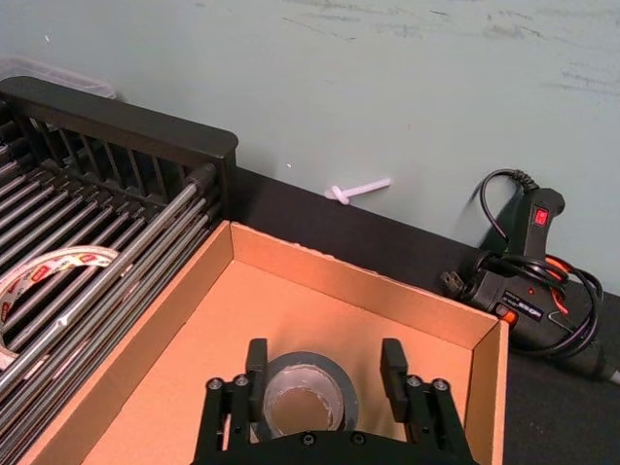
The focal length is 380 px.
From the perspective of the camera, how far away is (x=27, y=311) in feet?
0.826

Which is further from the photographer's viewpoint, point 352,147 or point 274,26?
point 352,147

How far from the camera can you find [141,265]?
0.720 ft

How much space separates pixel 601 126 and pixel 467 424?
0.680 ft

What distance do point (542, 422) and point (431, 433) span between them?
0.137 m

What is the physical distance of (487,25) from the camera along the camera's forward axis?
0.780 feet

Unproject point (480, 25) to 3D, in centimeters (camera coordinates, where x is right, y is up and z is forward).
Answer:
(10.7, 13.0, 23.9)

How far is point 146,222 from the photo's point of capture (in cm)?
31.5

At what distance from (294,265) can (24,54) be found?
16.58 inches

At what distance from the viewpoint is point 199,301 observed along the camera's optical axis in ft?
0.900

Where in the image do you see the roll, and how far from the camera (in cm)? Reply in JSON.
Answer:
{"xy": [324, 367], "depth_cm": 21.9}

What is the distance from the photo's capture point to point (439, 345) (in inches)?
10.38

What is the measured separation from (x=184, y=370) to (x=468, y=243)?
257mm

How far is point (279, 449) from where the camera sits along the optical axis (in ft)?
0.380

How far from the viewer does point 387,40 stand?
0.267 m

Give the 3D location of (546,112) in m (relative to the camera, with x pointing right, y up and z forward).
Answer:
(0.158, 0.080, 0.254)

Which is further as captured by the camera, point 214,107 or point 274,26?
point 214,107

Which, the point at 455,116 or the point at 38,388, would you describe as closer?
the point at 38,388
